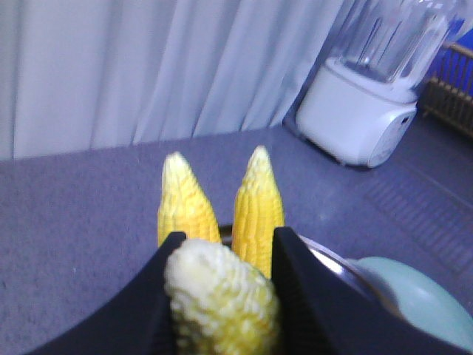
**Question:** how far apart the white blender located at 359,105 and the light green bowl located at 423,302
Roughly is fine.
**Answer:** About 38 cm.

